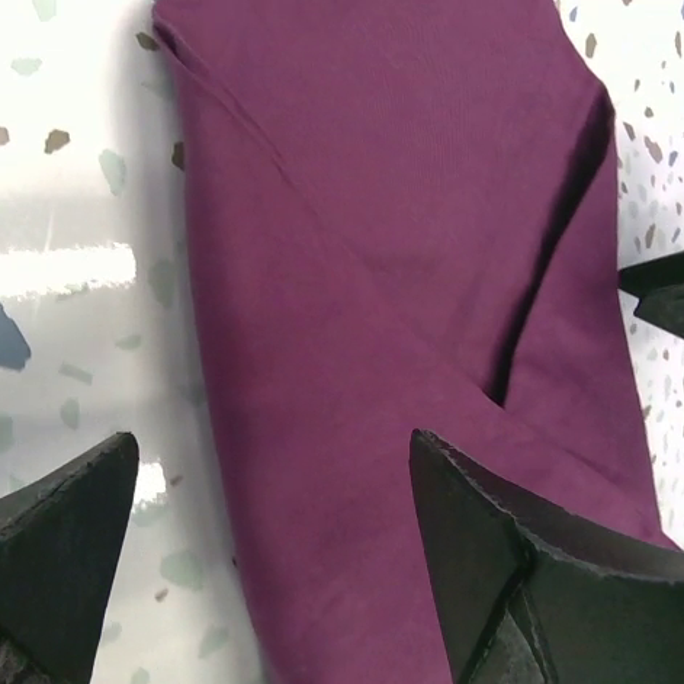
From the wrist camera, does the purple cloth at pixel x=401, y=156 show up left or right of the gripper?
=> Going by the photo, right.
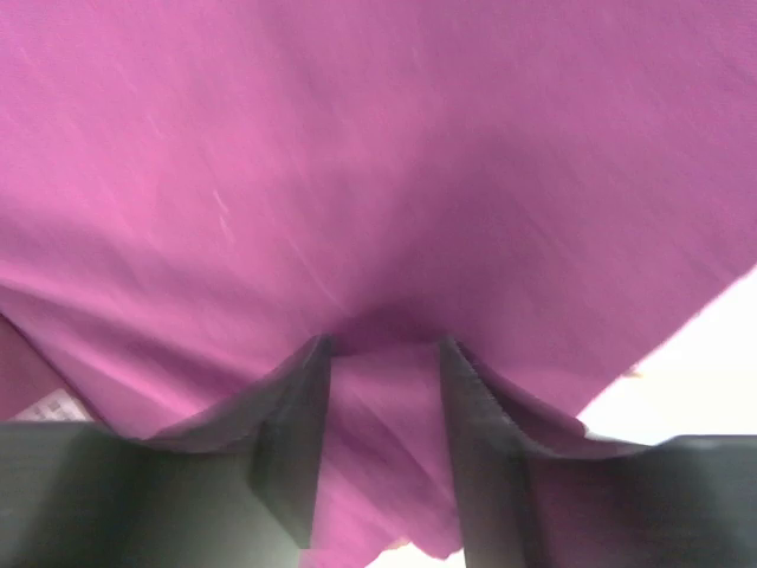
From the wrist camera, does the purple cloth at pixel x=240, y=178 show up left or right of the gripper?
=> Going by the photo, left.
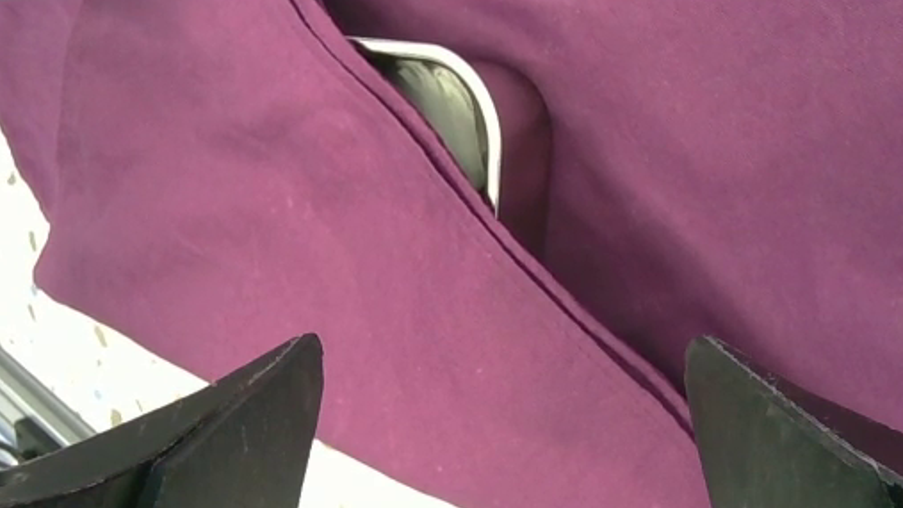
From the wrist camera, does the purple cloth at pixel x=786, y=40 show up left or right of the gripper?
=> Going by the photo, right.
